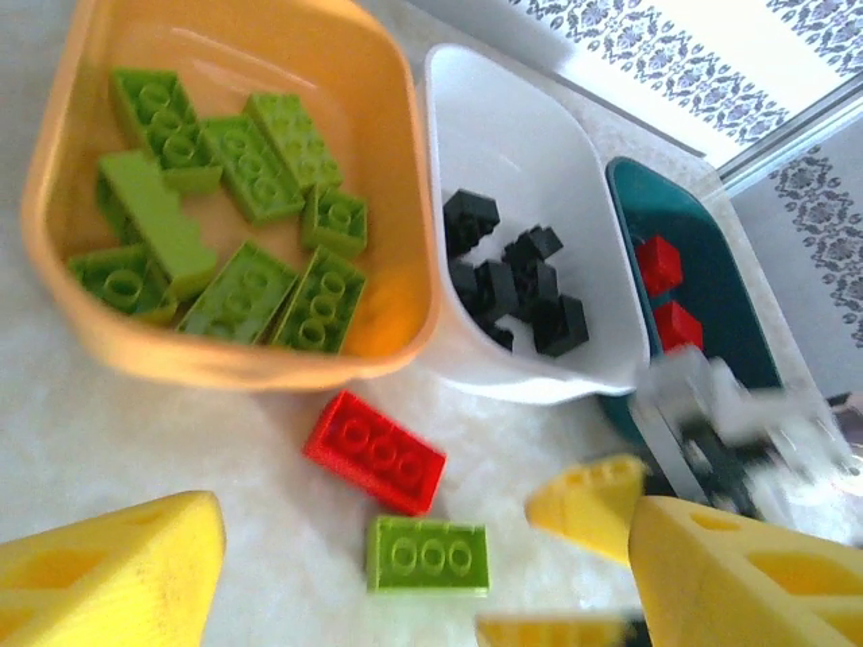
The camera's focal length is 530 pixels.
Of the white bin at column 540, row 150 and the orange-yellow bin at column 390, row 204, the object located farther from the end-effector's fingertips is the white bin.
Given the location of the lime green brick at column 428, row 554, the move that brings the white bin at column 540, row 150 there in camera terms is 93mm left, 253mm down and 179mm back.
